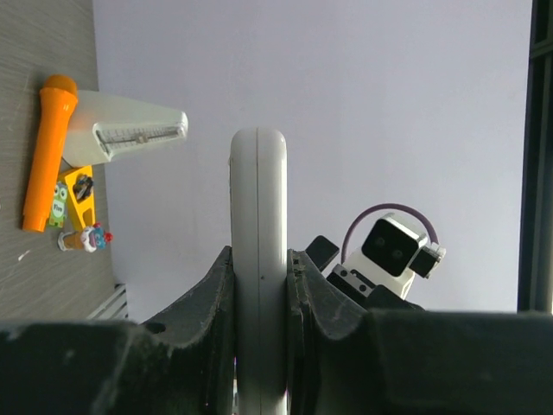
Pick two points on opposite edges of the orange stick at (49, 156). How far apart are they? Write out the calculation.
Real span ≈ 23.1 cm
Edges: (39, 231), (61, 75)
Apparent span = √((61 - 39)² + (231 - 75)²) = 158 px
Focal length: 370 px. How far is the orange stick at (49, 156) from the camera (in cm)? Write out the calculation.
Distance = focal length × real span / apparent span = 370 × 23.1 / 158 = 54.1 cm
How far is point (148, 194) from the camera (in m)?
0.825
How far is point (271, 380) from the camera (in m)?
0.112
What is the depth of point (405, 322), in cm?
3.7
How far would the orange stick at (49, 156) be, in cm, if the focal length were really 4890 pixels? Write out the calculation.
Distance = focal length × real span / apparent span = 4890 × 23.1 / 158 = 714.9 cm
